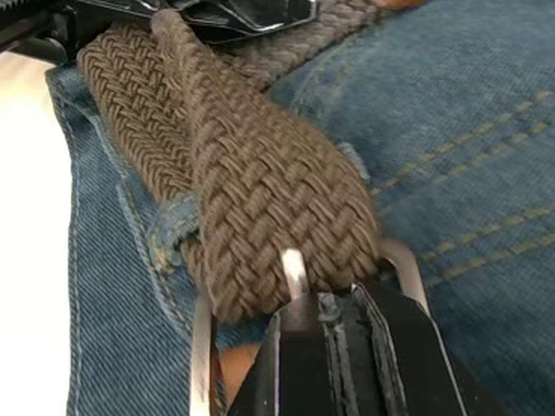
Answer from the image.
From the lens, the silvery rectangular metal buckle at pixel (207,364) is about 9.8 centimeters away.
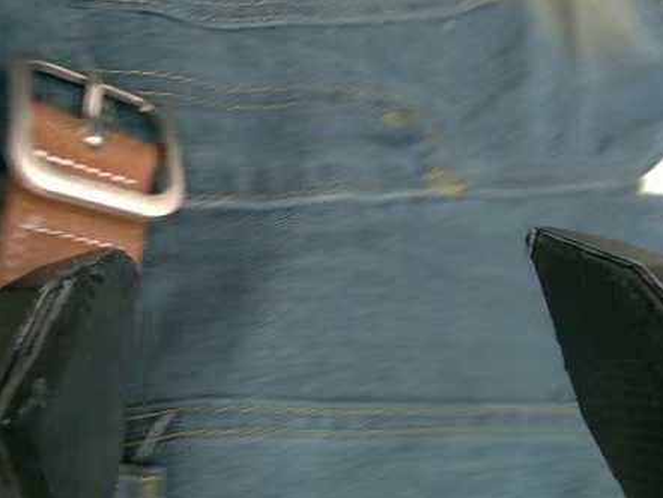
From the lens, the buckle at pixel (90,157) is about 13.8 centimeters away.
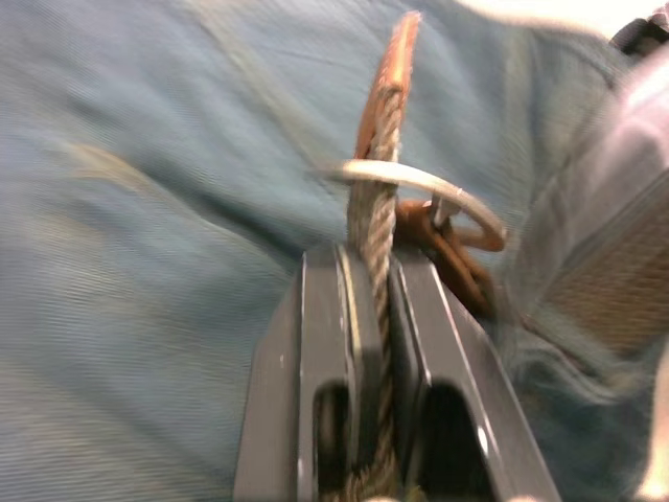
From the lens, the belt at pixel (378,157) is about 7.7 centimeters away.
